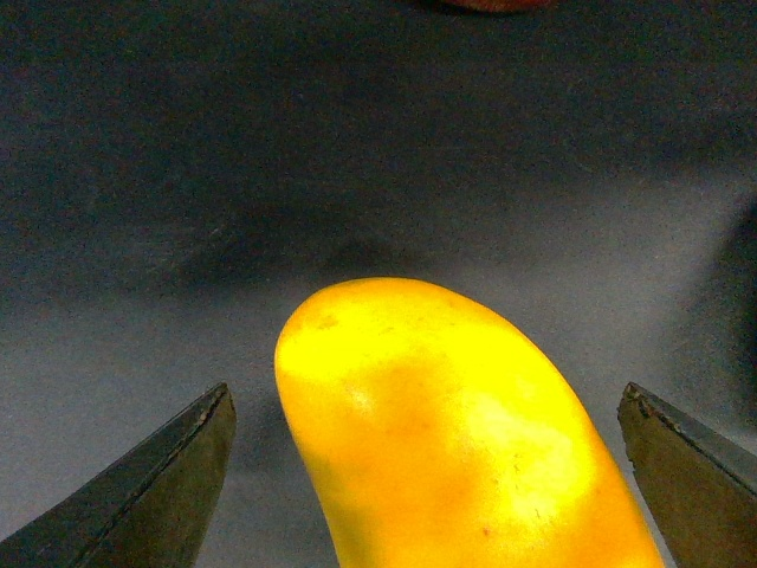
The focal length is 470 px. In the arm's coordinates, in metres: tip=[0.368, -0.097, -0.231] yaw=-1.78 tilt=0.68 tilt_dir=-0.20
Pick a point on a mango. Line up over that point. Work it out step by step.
Mango: pixel (451, 450)
Where the gripper would land: (415, 395)
Gap right in the image ≈ 0.005 m
Gap up in the image ≈ -0.007 m
Image right, in the arm's axes = (cos(yaw), sin(yaw)) = (cos(-1.78), sin(-1.78)) = (-0.208, -0.978)
Image up, in the arm's axes = (-sin(yaw), cos(yaw)) = (0.978, -0.208)
Move = gap right × image right + gap up × image up = 0.005 × (-0.208, -0.978) + (-0.007) × (0.978, -0.208) = (-0.008, -0.003) m
Goal = tip + move = (0.368, -0.097) + (-0.008, -0.003) = (0.360, -0.100) m
Distance to move = √((-0.008)² + (-0.003)²) = 0.009 m
Lined up to begin with (within 0.02 m)? 0.009 < 0.02, so yes
